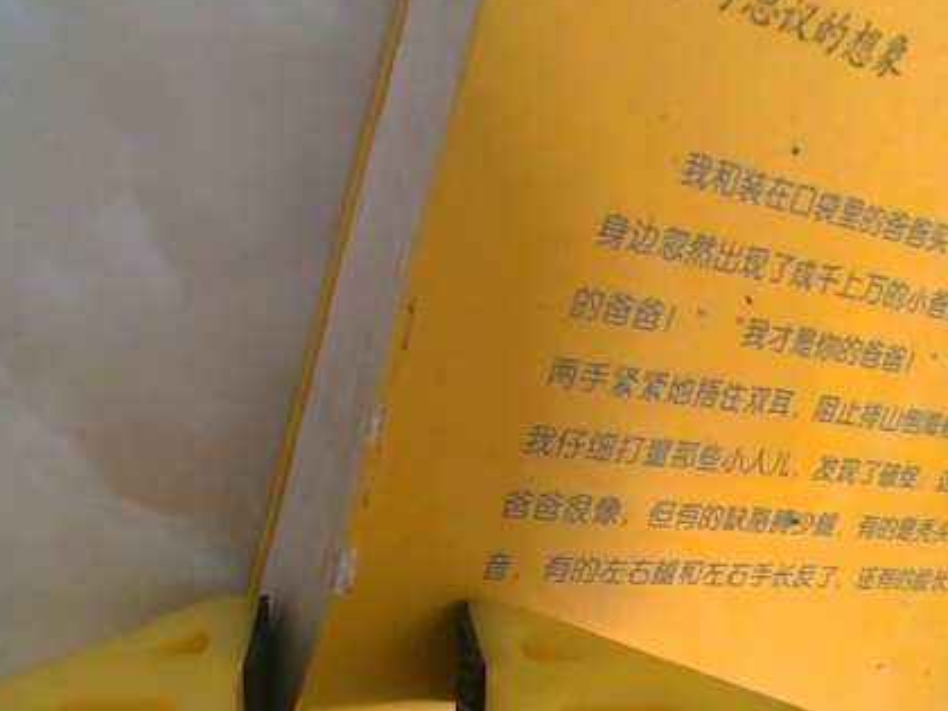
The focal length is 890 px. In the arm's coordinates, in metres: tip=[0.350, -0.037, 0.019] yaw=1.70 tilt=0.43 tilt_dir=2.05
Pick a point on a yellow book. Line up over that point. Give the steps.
Yellow book: pixel (736, 290)
Going straight down, the gripper lands at: (367, 645)
Offset right in the image ≈ 0.040 m
Offset up in the image ≈ 0.036 m
Image right, in the arm's axes = (cos(yaw), sin(yaw)) = (cos(1.70), sin(1.70)) = (-0.129, 0.992)
Image up, in the arm's axes = (-sin(yaw), cos(yaw)) = (-0.992, -0.129)
Move = offset right * image right + offset up * image up = 0.040 * (-0.129, 0.992) + 0.036 * (-0.992, -0.129) = (-0.041, 0.035) m
New position = tip + move = (0.350, -0.037) + (-0.041, 0.035) = (0.309, -0.002) m
Distance to move = sqrt((-0.041)^2 + 0.035^2) = 0.054 m
Lined up before moving (within 0.02 m)? 0.054 >= 0.02, so no
